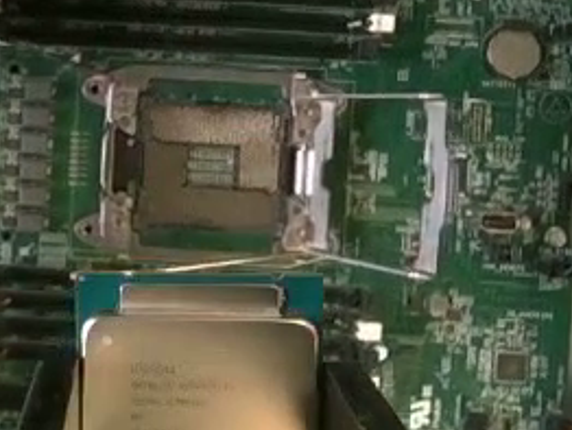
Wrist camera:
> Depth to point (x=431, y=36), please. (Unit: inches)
Approximately 13.7in
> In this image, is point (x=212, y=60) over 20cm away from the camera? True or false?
True
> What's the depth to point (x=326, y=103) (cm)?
Approximately 33.2cm
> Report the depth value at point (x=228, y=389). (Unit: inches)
Approximately 5.7in
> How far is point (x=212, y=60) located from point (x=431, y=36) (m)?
Approximately 0.086m
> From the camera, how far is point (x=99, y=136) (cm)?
Approximately 33.3cm
